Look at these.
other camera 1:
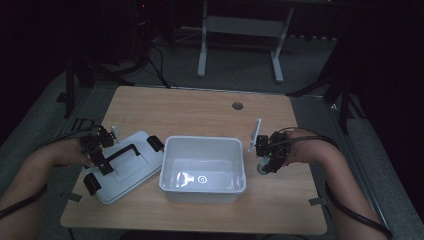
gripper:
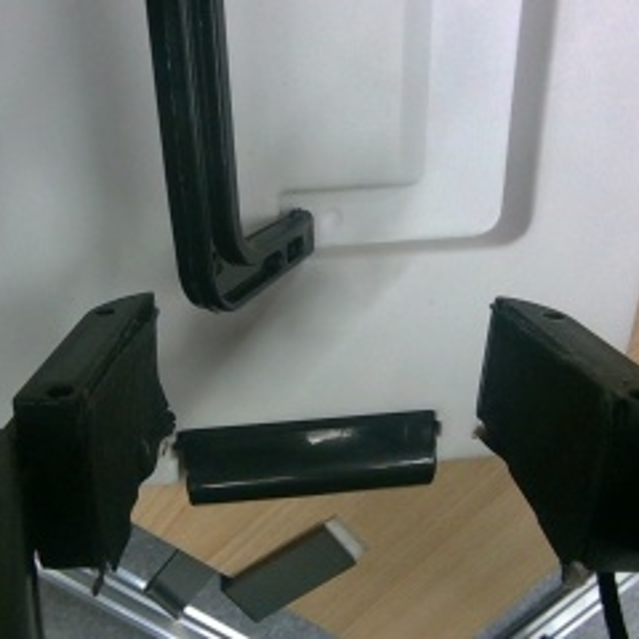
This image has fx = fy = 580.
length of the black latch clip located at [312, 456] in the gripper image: 67mm
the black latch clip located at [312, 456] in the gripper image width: 19mm
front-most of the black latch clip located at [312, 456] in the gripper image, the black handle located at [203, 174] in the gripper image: the black handle
